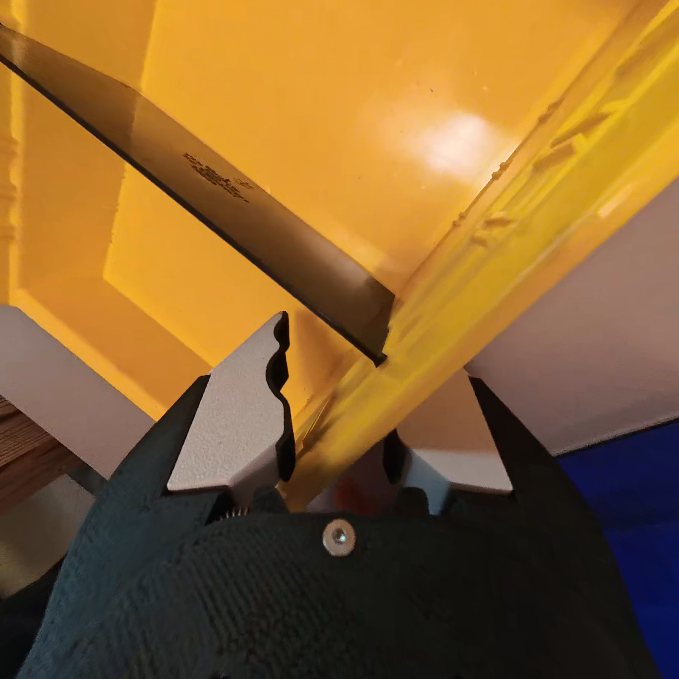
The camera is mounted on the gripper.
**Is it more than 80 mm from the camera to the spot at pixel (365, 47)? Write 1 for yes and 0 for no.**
1

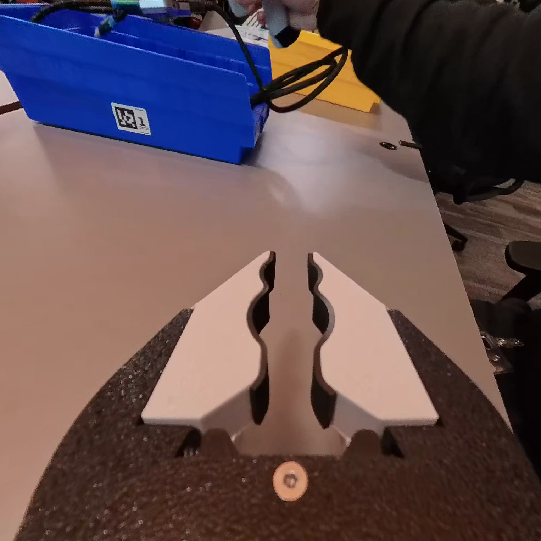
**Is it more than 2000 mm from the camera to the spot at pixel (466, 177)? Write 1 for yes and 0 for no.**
0

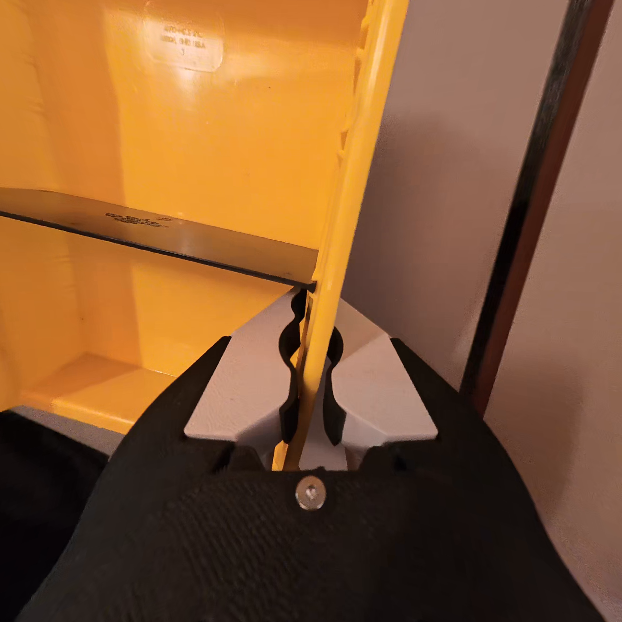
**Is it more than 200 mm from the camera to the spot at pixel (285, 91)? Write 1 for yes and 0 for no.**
0

